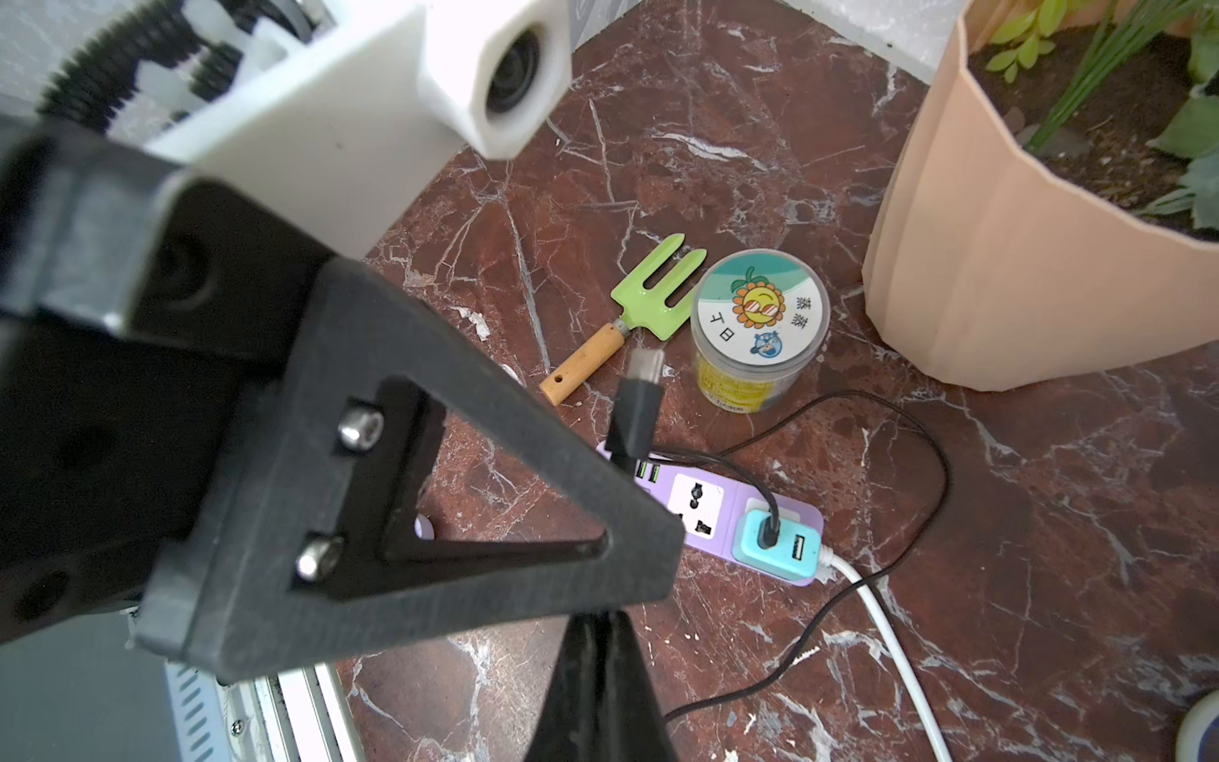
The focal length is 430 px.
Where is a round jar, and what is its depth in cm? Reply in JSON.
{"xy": [759, 315], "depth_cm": 27.1}
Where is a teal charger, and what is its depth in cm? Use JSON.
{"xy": [789, 559], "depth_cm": 23.4}
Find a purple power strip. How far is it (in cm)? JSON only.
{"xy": [679, 485], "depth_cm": 30.2}
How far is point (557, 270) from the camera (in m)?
0.416
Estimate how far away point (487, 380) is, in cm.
7.7
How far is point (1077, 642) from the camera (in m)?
0.259
